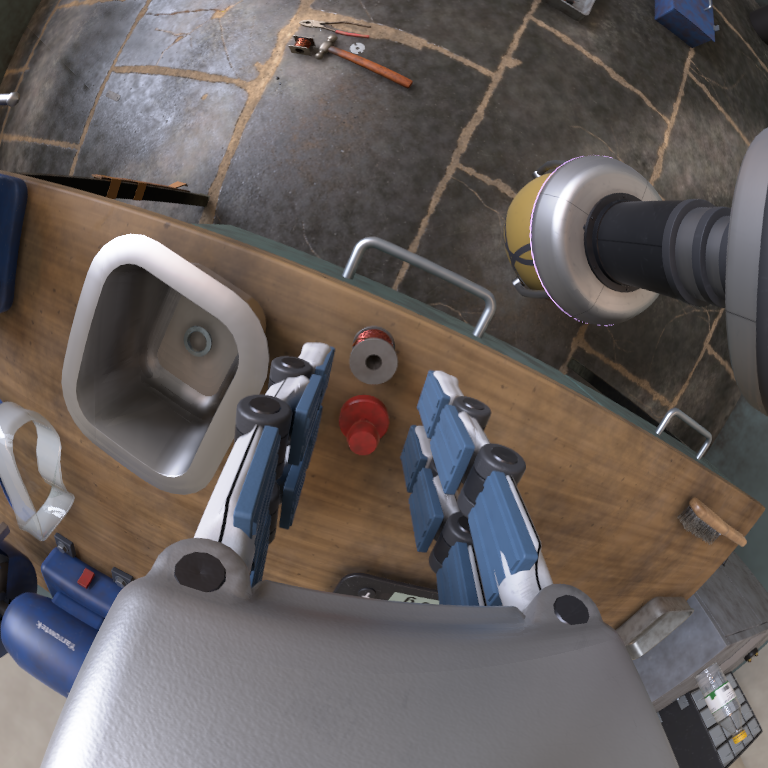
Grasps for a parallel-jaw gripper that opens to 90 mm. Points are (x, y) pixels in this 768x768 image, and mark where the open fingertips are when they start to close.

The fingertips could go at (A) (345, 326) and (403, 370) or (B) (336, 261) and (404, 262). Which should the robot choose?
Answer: A

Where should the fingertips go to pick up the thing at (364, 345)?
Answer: [[337, 350], [412, 350]]

